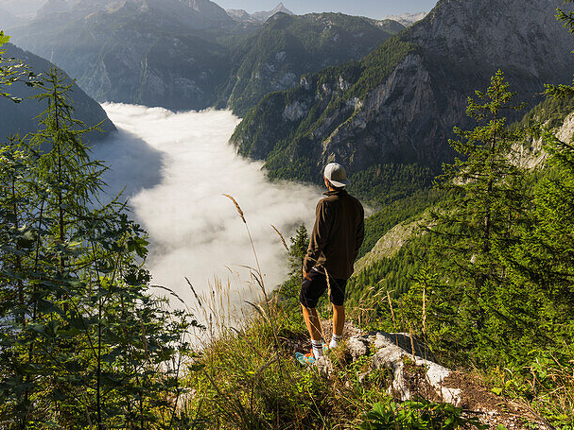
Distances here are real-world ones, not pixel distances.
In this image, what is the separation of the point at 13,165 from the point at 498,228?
16.5 m

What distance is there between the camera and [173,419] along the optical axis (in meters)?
2.47

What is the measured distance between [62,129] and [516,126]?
17.3 meters

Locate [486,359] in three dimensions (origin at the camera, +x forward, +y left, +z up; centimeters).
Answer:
(1334, -563, -415)

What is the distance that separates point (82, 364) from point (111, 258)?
849mm

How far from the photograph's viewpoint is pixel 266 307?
15.9 ft

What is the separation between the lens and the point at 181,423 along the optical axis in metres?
2.58

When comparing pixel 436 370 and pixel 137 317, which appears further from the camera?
pixel 436 370

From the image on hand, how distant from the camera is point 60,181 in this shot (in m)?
3.02

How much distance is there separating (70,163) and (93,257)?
3.23ft

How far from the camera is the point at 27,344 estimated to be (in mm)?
2796

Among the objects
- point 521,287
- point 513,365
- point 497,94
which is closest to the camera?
point 513,365

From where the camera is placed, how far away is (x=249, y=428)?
3.01 m

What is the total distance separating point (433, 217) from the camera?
1728cm

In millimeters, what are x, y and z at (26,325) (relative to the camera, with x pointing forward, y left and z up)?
(2373, 1884, -796)

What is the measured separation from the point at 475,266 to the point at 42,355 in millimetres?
16130

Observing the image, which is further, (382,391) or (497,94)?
(497,94)

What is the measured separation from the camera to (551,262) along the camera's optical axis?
1192cm

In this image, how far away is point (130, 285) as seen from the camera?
9.20 ft

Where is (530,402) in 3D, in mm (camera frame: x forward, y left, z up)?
(4355, -2172, -1705)

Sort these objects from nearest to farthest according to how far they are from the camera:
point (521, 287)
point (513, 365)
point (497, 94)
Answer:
point (513, 365) → point (521, 287) → point (497, 94)

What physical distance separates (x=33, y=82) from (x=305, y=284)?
435 cm

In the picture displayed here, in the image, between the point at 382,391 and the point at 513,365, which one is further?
the point at 513,365
